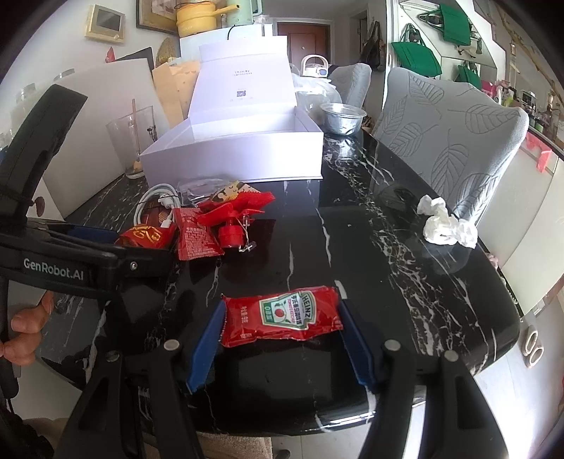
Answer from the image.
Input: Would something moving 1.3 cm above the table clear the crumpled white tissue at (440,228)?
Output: No
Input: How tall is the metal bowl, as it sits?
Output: 5.1 cm
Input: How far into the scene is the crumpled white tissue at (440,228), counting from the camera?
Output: 15.9 cm
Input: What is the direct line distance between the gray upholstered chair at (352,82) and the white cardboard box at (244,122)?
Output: 44.2 cm
